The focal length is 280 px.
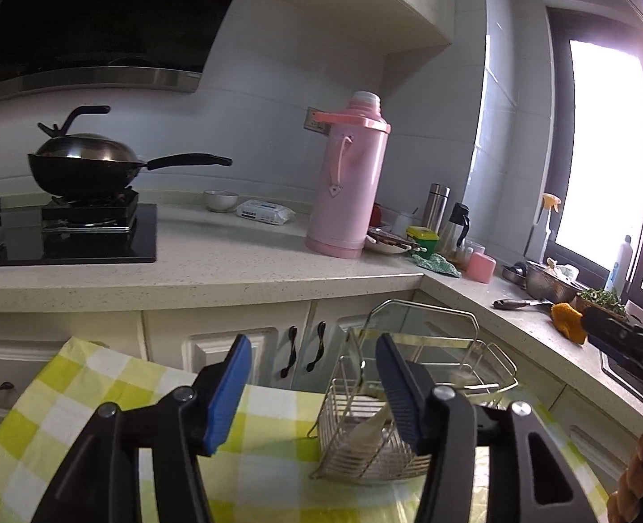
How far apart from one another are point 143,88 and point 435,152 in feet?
3.233

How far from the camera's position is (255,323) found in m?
0.451

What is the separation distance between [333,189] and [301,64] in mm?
663

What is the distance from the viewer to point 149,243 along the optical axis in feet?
1.362

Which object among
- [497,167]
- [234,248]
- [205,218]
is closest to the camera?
[234,248]

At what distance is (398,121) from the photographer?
98.0 cm

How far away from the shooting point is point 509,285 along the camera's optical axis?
753 millimetres

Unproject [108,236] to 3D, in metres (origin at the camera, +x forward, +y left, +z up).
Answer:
(0.402, 0.398, 0.051)

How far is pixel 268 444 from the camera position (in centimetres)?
23.7

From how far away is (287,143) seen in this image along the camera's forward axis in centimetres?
94.8

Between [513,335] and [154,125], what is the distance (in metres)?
1.094

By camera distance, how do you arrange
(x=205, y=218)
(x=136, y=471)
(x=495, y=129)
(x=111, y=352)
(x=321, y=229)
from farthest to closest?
(x=495, y=129) > (x=205, y=218) > (x=321, y=229) > (x=111, y=352) > (x=136, y=471)

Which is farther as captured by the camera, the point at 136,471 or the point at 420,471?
the point at 420,471

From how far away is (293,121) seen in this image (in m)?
0.924

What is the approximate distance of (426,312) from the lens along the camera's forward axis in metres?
0.637

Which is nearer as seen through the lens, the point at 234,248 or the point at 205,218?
the point at 234,248

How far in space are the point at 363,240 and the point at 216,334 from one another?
0.371 metres

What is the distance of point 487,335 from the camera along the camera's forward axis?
1.621 ft

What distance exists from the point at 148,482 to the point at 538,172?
1335 millimetres

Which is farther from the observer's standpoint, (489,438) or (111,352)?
(111,352)

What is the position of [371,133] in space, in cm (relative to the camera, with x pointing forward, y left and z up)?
(51.4, -10.4, 26.1)

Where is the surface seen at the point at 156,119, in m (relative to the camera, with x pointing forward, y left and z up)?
(0.670, 0.515, 0.455)

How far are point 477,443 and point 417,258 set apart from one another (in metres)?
0.677
